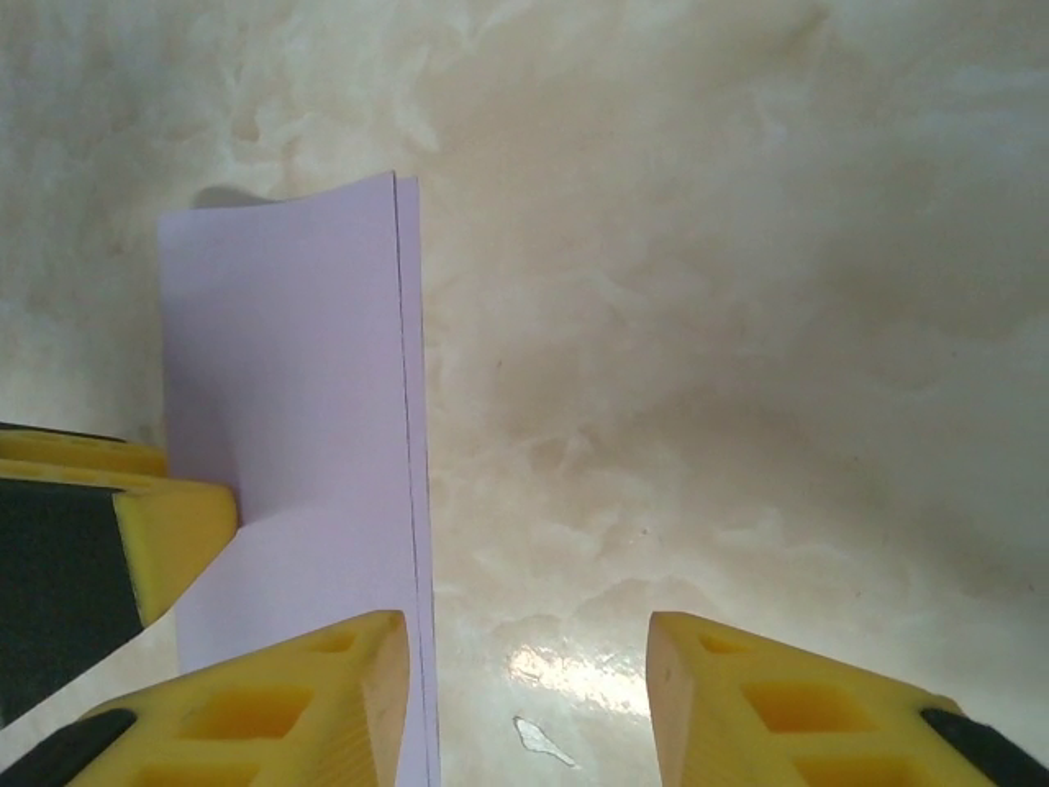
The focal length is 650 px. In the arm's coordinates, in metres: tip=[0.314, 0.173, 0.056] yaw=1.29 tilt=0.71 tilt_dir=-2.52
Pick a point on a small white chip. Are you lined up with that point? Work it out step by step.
Small white chip: at (541, 741)
Going straight down, the gripper lands at: (653, 565)
Offset right in the picture ≈ -0.027 m
Offset up in the picture ≈ -0.046 m
Picture right, in the arm's axes = (cos(yaw), sin(yaw)) = (cos(1.29), sin(1.29)) = (0.277, 0.961)
Picture up, in the arm's axes = (-sin(yaw), cos(yaw)) = (-0.961, 0.277)
Move = offset right × picture right + offset up × picture up = -0.027 × (0.277, 0.961) + (-0.046) × (-0.961, 0.277) = (0.037, -0.039) m
Goal = tip + move = (0.314, 0.173) + (0.037, -0.039) = (0.351, 0.134) m
Distance to move = √(0.037² + (-0.039)²) = 0.054 m
Lined up (within 0.02 m)? 0.054 ≥ 0.02, so no
